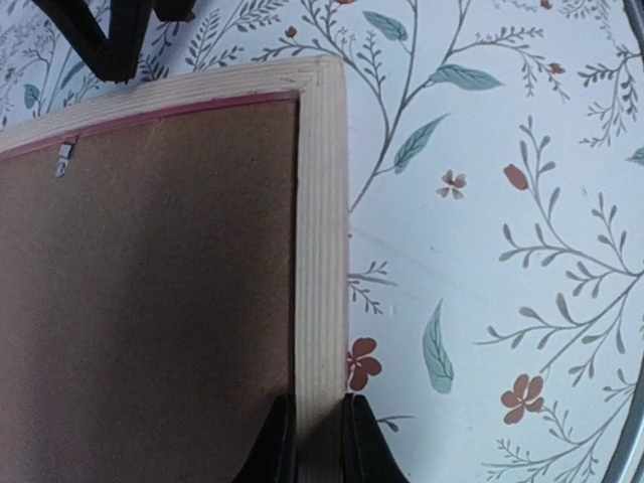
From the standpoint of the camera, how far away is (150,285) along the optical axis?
11.0cm

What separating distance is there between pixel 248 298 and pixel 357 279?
3.6cm

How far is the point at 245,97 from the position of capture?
0.116 metres

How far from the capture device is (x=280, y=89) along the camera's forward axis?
0.115m

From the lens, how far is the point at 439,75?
118mm

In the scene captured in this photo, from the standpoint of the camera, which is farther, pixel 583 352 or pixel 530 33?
pixel 530 33

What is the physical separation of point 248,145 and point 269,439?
0.092 meters

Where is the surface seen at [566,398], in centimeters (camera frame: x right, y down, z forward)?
(9.1, 6.0, 9.4)

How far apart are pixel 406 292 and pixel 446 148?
53mm

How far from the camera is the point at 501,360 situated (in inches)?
3.96

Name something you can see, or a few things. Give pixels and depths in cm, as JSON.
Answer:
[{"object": "backing board", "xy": [151, 282], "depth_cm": 11.0}, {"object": "wooden rail", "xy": [322, 201], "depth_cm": 10.7}]

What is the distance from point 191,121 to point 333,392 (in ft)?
0.352

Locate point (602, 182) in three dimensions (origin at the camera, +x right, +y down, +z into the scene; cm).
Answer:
(11.3, -2.2, 10.3)

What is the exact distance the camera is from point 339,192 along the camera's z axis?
10.8cm

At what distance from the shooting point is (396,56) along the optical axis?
0.122m

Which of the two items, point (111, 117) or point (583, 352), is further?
point (111, 117)

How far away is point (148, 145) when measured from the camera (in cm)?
11.9
